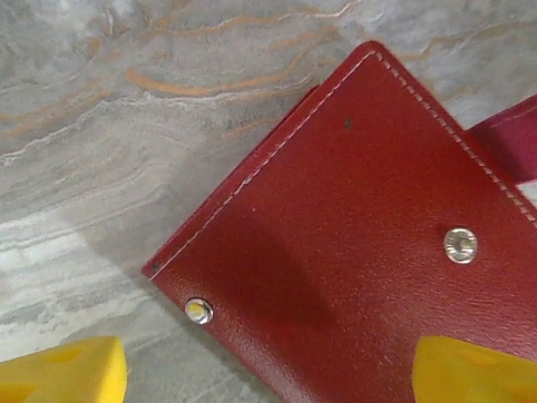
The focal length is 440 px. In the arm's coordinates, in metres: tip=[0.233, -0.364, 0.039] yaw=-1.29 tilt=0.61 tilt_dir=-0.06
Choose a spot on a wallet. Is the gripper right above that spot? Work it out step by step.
Wallet: pixel (374, 228)
Going straight down, the gripper lands at: (262, 354)
Offset right in the image ~ 0.026 m
Offset up in the image ~ 0.028 m
Image right, in the arm's axes = (cos(yaw), sin(yaw)) = (cos(-1.29), sin(-1.29)) = (0.277, -0.961)
Image up, in the arm's axes = (-sin(yaw), cos(yaw)) = (0.961, 0.277)
Move = offset right * image right + offset up * image up = 0.026 * (0.277, -0.961) + 0.028 * (0.961, 0.277) = (0.034, -0.017) m
Target = tip + move = (0.233, -0.364) + (0.034, -0.017) = (0.267, -0.381) m
Distance to move = sqrt(0.034**2 + (-0.017)**2) = 0.038 m
Lined up (within 0.02 m)? 0.038 >= 0.02, so no
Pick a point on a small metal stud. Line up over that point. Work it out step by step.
Small metal stud: pixel (461, 241)
Going straight down, the gripper lands at: (262, 354)
Offset right in the image ~ 0.048 m
Offset up in the image ~ 0.026 m
Image right, in the arm's axes = (cos(yaw), sin(yaw)) = (cos(-1.29), sin(-1.29)) = (0.277, -0.961)
Image up, in the arm's axes = (-sin(yaw), cos(yaw)) = (0.961, 0.277)
Move = offset right * image right + offset up * image up = 0.048 * (0.277, -0.961) + 0.026 * (0.961, 0.277) = (0.038, -0.039) m
Target = tip + move = (0.233, -0.364) + (0.038, -0.039) = (0.271, -0.403) m
Distance to move = sqrt(0.038**2 + (-0.039)**2) = 0.054 m
Lined up to begin with (within 0.02 m)? 0.054 >= 0.02, so no
